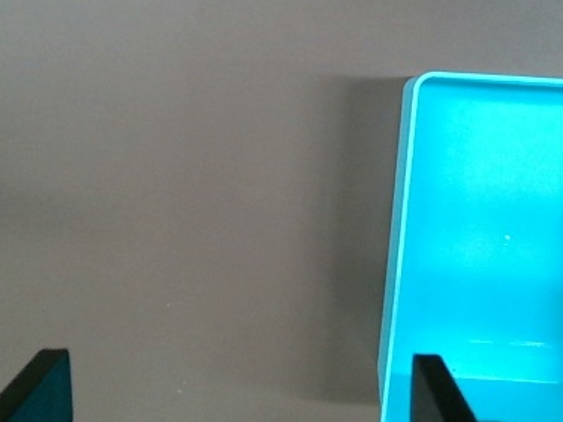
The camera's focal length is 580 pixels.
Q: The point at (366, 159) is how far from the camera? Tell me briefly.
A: It's about 21.3 inches away.
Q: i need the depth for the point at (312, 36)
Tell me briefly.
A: 20.2 inches.
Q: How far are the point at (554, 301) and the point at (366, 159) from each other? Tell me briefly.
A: I get 9.2 inches.
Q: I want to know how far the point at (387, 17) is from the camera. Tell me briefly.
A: The depth is 19.9 inches.
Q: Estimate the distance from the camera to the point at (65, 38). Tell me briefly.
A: It's about 20.5 inches away.
